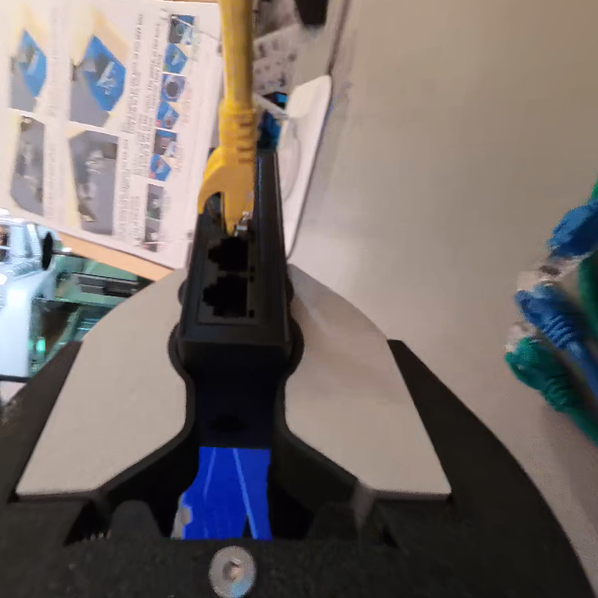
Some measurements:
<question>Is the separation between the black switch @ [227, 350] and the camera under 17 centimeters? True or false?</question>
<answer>True</answer>
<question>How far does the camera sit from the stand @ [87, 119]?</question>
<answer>Approximately 44.4 centimeters.</answer>
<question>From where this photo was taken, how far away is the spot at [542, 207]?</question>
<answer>I'd say 20.1 centimeters.</answer>
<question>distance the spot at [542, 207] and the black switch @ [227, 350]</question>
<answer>I'd say 18.3 centimeters.</answer>
